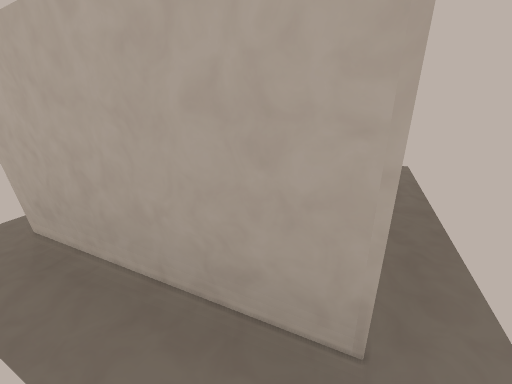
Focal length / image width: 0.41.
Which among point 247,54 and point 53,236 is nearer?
point 247,54

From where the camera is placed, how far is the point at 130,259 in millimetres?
2596

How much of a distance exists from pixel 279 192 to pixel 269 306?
41.39 inches

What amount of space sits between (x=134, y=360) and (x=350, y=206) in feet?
6.464

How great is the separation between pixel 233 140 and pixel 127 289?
2095mm

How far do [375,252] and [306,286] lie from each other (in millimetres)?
567

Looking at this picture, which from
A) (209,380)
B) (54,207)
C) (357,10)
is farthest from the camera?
(54,207)

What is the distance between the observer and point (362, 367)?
1590 mm

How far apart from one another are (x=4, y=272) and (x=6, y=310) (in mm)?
857

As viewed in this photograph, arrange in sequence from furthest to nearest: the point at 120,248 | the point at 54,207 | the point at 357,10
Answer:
the point at 54,207 → the point at 120,248 → the point at 357,10

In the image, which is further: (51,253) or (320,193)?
(51,253)

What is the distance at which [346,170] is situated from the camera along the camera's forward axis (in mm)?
1208

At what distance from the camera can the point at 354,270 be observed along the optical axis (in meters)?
1.402

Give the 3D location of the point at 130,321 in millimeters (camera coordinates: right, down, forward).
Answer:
(-1152, 1188, 2028)

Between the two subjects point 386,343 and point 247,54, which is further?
point 386,343

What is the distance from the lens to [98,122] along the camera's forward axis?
196.1 cm

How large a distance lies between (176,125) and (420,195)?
15.293 feet

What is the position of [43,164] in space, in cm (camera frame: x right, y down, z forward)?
(-258.0, -33.4, 268.2)

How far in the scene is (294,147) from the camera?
128.6 centimetres

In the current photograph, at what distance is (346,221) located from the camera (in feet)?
4.299

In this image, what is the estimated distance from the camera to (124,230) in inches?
95.37

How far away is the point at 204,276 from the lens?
2098 millimetres

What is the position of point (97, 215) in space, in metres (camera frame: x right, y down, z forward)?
(-1.837, 0.272, 2.560)
